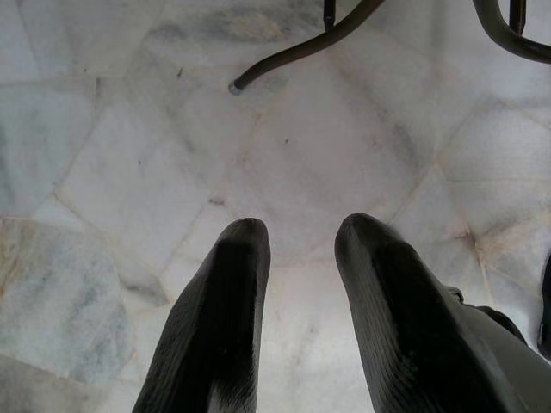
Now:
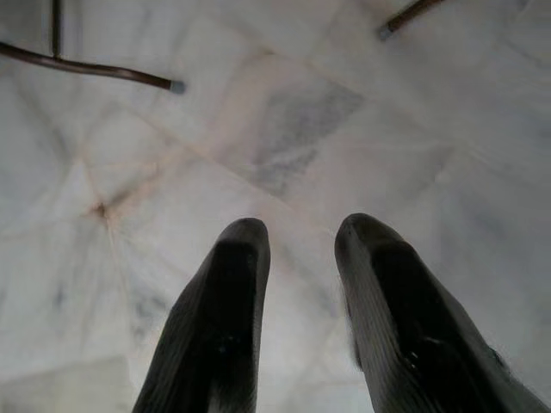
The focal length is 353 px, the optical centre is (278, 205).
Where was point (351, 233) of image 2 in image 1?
on the gripper
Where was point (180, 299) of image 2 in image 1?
on the gripper
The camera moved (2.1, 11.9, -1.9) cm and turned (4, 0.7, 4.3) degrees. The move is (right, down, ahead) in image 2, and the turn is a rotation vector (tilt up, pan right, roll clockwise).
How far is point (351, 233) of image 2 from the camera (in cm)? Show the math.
Same point in image 1: it moves with the camera, so can't triangulate
Depth ≈ 8.8 cm
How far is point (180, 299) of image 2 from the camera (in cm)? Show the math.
Same point in image 1: it moves with the camera, so can't triangulate
Depth ≈ 7.5 cm
